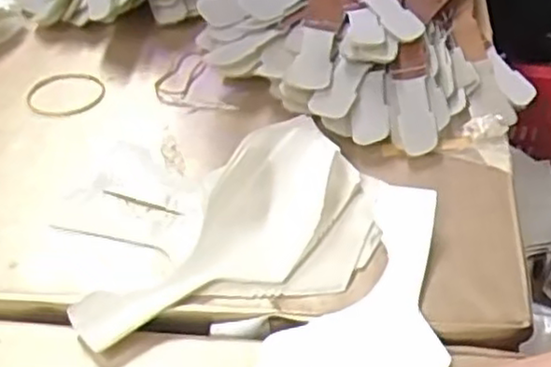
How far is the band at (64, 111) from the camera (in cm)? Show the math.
Edge pixels: (25, 100), (106, 90)
Physical size ~ 5.7 cm
Size in the image = sqrt((106 - 25)**2 + (100 - 90)**2) = 82 px
Focal length ~ 710 px
Depth = focal length * physical size / size in the image = 710 * 5.7 / 82 = 49.4 cm
